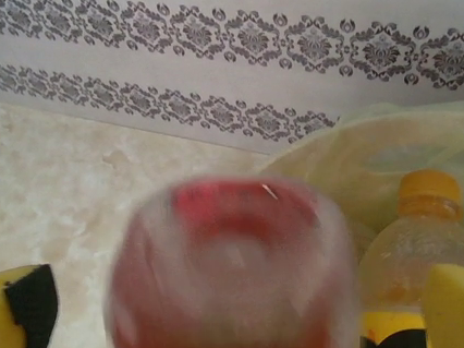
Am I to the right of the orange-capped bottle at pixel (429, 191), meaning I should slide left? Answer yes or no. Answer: no
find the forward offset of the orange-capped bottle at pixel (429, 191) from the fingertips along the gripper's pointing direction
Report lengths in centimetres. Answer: 11.3
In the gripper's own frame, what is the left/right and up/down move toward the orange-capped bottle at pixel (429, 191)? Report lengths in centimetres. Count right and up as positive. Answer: (9.9, -5.3)
